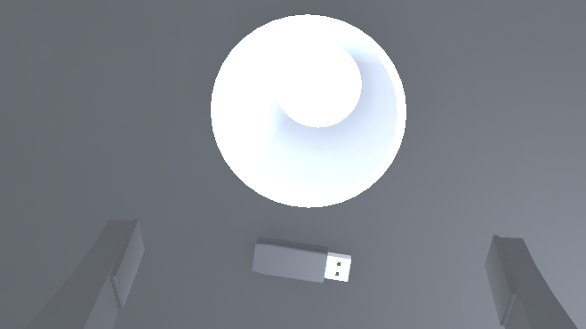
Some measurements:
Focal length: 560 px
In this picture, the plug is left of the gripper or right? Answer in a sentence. I'd say left.
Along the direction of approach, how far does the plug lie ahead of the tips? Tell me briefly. Around 8.8 cm forward.
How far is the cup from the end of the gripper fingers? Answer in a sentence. I estimate 13.5 cm.
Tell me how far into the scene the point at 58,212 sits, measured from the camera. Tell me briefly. Around 28.8 cm.
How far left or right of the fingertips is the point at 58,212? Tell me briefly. Approximately 13.6 cm left.
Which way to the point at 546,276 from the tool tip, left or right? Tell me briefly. Right, judging by the image.
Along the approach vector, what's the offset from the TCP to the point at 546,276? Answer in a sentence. I'd say 9.1 cm.
